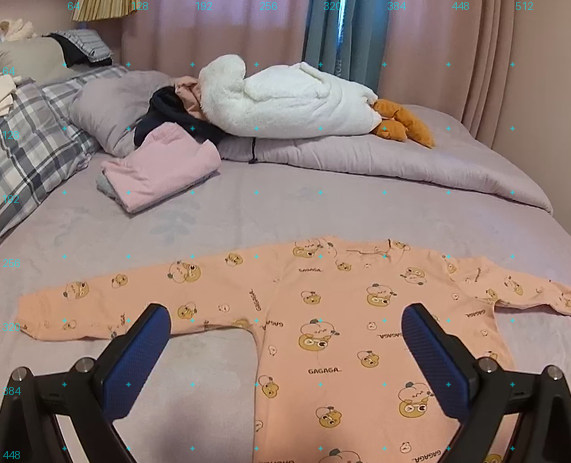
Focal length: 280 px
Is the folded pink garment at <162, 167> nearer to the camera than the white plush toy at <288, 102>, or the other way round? The folded pink garment.
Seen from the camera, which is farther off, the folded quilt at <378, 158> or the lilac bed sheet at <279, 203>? The folded quilt.
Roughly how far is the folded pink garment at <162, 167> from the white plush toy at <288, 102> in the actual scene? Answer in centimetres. 32.8 centimeters.
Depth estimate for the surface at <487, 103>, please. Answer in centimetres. 123.7 centimeters.
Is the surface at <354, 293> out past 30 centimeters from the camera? Yes.
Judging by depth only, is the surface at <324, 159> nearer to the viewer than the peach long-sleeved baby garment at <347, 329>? No.
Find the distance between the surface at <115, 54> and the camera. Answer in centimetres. 110.6 centimeters.
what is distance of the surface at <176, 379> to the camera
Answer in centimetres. 24.7 centimeters.
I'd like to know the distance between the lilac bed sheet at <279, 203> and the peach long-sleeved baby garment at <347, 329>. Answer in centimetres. 30.8 centimeters.
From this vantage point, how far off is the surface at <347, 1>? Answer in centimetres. 98.6 centimeters.
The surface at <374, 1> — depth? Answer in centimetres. 98.1 centimeters.
